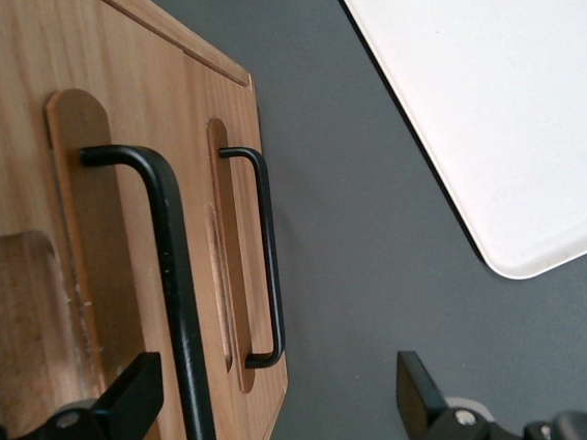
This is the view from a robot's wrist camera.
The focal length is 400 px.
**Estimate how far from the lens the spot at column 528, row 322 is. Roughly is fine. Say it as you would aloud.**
Three hundred ninety millimetres

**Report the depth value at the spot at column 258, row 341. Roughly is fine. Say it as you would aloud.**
Three hundred twenty-eight millimetres

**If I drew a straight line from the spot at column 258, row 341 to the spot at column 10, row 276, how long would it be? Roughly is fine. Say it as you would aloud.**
Two hundred thirty-two millimetres

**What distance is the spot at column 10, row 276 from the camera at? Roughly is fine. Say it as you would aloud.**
One hundred nineteen millimetres

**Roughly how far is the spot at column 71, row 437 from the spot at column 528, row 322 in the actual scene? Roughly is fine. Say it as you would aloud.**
Four hundred seventeen millimetres

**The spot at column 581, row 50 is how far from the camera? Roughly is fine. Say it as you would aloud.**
Three hundred forty-three millimetres

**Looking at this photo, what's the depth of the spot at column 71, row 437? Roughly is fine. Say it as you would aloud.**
Ninety millimetres

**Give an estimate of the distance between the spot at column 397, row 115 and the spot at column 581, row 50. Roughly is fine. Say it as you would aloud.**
One hundred sixty-five millimetres

